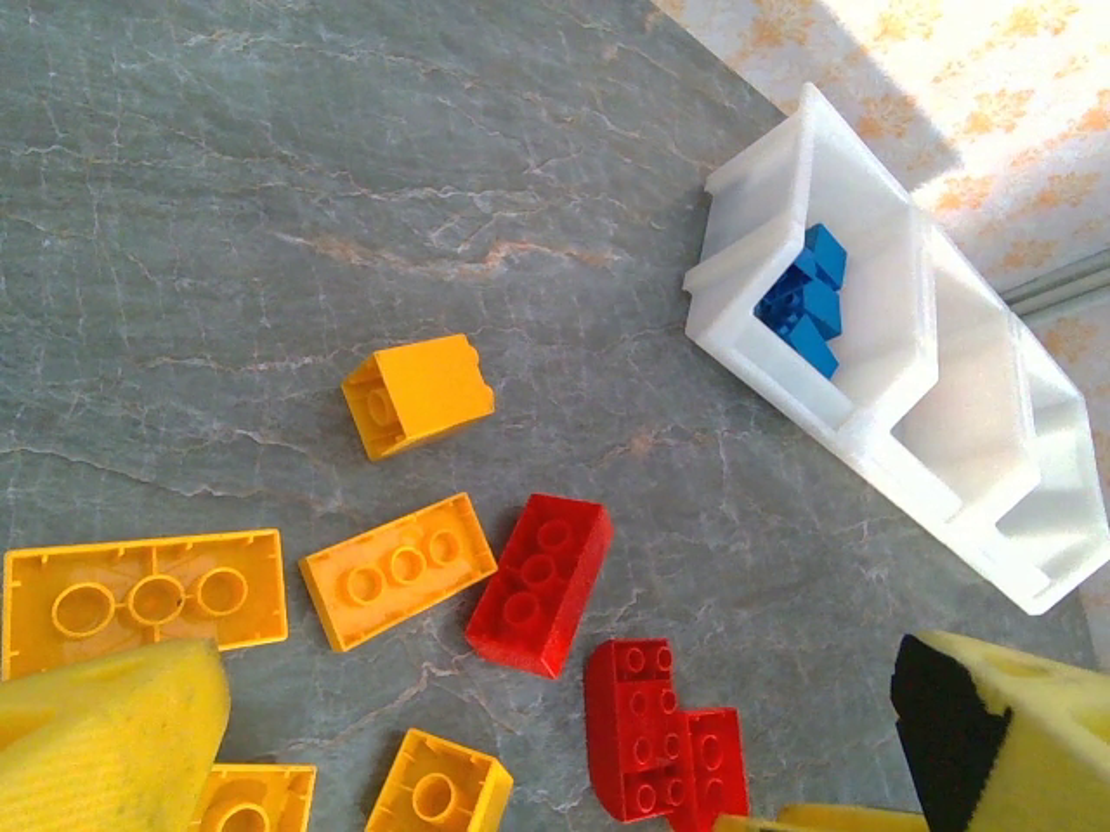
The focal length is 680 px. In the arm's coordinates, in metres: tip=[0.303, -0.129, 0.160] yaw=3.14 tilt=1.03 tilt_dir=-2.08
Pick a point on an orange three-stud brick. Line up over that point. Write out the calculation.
Orange three-stud brick: at (401, 569)
Going straight down, the gripper lands at: (247, 689)
Offset right in the image ≈ 0.043 m
Offset up in the image ≈ 0.039 m
Image right, in the arm's axes = (cos(yaw), sin(yaw)) = (cos(3.14), sin(3.14)) = (-1.000, 0.002)
Image up, in the arm's axes = (-sin(yaw), cos(yaw)) = (-0.002, -1.000)
Move = offset right · image right + offset up · image up = 0.043 · (-1.000, 0.002) + 0.039 · (-0.002, -1.000) = (-0.043, -0.039) m
Target = tip + move = (0.303, -0.129) + (-0.043, -0.039) = (0.260, -0.168) m
Length of the move = √((-0.043)² + (-0.039)²) = 0.058 m
Already lined up (within 0.02 m)? 0.058 ≥ 0.02, so no
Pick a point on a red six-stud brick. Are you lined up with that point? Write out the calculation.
Red six-stud brick: at (541, 581)
Going straight down, the gripper lands at: (247, 689)
Offset right in the image ≈ 0.095 m
Offset up in the image ≈ 0.038 m
Image right, in the arm's axes = (cos(yaw), sin(yaw)) = (cos(3.14), sin(3.14)) = (-1.000, 0.002)
Image up, in the arm's axes = (-sin(yaw), cos(yaw)) = (-0.002, -1.000)
Move = offset right · image right + offset up · image up = 0.095 · (-1.000, 0.002) + 0.038 · (-0.002, -1.000) = (-0.095, -0.038) m
Target = tip + move = (0.303, -0.129) + (-0.095, -0.038) = (0.208, -0.167) m
Length of the move = √((-0.095)² + (-0.038)²) = 0.102 m
Lined up (within 0.02 m)? 0.102 ≥ 0.02, so no
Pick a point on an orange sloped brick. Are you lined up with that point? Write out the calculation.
Orange sloped brick: at (418, 396)
Going straight down, the gripper lands at: (247, 689)
Offset right in the image ≈ 0.033 m
Offset up in the image ≈ 0.093 m
Image right, in the arm's axes = (cos(yaw), sin(yaw)) = (cos(3.14), sin(3.14)) = (-1.000, 0.002)
Image up, in the arm's axes = (-sin(yaw), cos(yaw)) = (-0.002, -1.000)
Move = offset right · image right + offset up · image up = 0.033 · (-1.000, 0.002) + 0.093 · (-0.002, -1.000) = (-0.033, -0.093) m
Target = tip + move = (0.303, -0.129) + (-0.033, -0.093) = (0.270, -0.222) m
Length of the move = √((-0.033)² + (-0.093)²) = 0.099 m
Lined up (within 0.02 m)? 0.099 ≥ 0.02, so no
